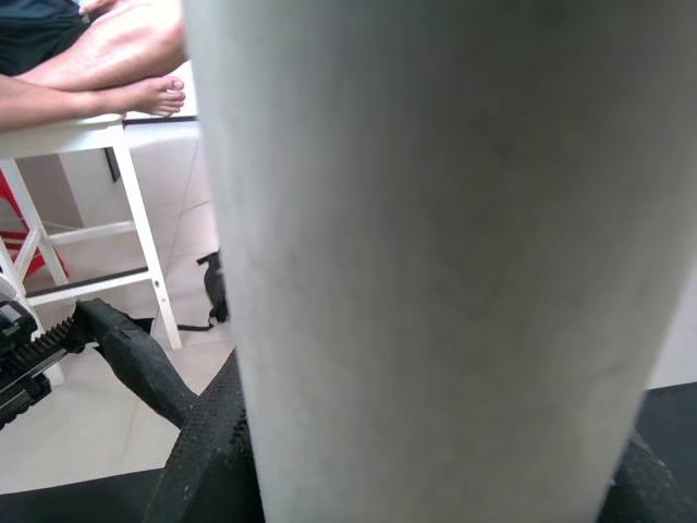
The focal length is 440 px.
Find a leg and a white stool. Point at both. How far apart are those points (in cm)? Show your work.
Leg: at (132, 44), depth ≈ 83.7 cm
White stool: at (102, 131), depth ≈ 86.7 cm
Offset in the image plane ≈ 17.3 cm
Depth offset = 86.7 − 83.7 = 3.0 cm
Total distance = √(offset in the image plane² + depth offset²) = √(17.3² + 3.0²) = 17.6 cm
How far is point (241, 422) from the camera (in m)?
0.068
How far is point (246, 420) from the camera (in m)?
0.068
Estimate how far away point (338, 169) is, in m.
0.047
